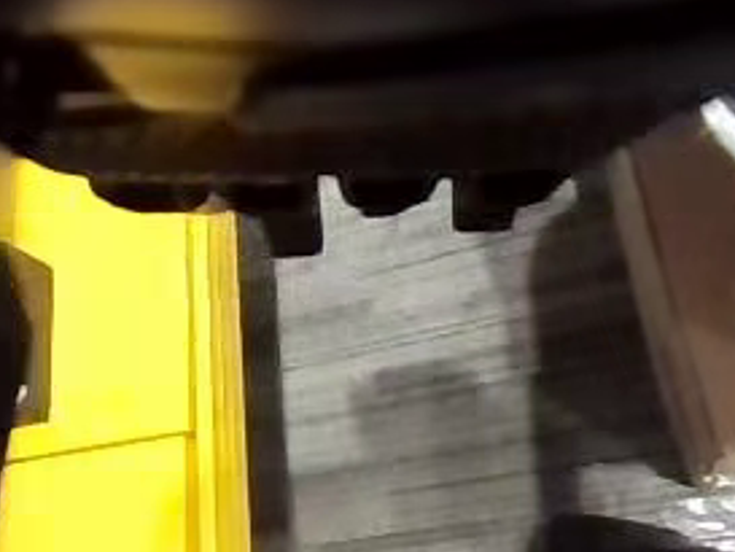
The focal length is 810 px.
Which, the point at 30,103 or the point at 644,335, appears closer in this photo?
the point at 30,103

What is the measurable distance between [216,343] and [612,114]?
44.8 cm

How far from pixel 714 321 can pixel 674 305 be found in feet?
0.092

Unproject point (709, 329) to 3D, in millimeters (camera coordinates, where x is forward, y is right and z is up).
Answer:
(479, 185, -32)

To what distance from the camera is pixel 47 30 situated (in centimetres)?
5.0

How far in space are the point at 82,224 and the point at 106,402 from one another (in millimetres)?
123

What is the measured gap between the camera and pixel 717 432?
0.473 m

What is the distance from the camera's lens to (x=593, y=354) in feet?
2.104

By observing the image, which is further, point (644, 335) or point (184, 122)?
point (644, 335)

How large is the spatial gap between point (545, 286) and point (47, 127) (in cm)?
63.2

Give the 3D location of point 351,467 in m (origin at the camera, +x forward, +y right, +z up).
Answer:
(0.664, -0.013, -0.160)

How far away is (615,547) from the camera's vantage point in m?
0.592

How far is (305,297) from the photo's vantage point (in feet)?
2.372

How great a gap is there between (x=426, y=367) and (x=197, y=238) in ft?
0.827

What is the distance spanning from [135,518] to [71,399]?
87 mm

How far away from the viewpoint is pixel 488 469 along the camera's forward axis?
0.635 metres

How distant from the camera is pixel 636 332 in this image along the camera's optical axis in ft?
2.096

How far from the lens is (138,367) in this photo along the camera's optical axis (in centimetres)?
47.2

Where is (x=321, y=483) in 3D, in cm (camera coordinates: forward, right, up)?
(66.6, -3.7, -17.4)

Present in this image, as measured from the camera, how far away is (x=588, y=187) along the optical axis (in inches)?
26.92
